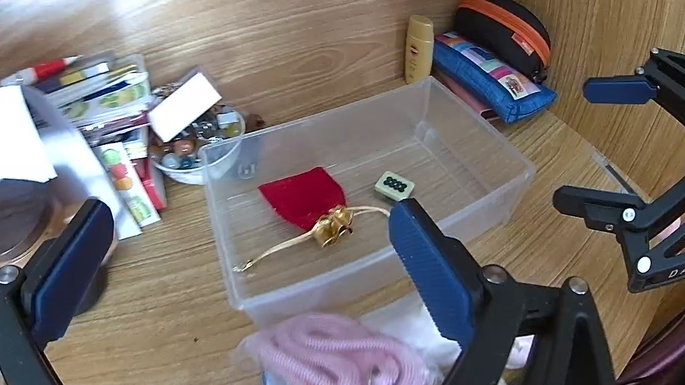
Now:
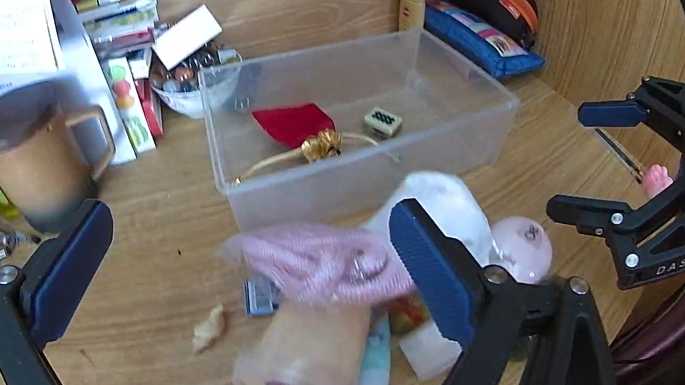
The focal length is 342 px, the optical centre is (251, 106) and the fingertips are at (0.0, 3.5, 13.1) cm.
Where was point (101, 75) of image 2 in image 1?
[95, 160]
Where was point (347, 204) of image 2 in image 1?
[360, 292]
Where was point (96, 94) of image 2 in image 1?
[92, 180]
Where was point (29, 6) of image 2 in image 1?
[5, 115]
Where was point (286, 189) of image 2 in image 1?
[298, 299]
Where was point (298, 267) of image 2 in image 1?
[315, 382]
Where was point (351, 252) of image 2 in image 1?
[367, 371]
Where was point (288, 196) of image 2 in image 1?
[301, 298]
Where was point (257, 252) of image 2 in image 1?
[274, 360]
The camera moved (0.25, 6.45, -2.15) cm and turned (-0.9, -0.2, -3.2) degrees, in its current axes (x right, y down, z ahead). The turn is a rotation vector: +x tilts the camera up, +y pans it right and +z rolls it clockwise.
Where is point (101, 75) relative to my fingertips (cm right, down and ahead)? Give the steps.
Match in image 1: (95, 160)
Lens distortion: too large to triangulate
Estimated depth: about 28.7 cm
Right of the camera: about -13.6 cm
Down from the camera: about -2.8 cm
Offset = (right, down, depth) - fingertips = (-13.6, -2.8, 28.7) - (0.0, 3.5, 13.1) = (-13.6, -6.3, 15.6) cm
Would closing now pinch that exact spot? no
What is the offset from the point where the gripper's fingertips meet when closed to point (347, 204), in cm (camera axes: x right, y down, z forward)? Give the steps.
Match in image 1: (360, 292)
Lens distortion: too large to triangulate
Estimated depth: about 24.8 cm
Right of the camera: about 7.4 cm
Down from the camera: about 7.5 cm
Offset = (right, down, depth) - fingertips = (7.4, 7.5, 24.8) - (0.0, 3.5, 13.1) = (7.4, 4.0, 11.7) cm
Would closing now pinch that exact spot? no
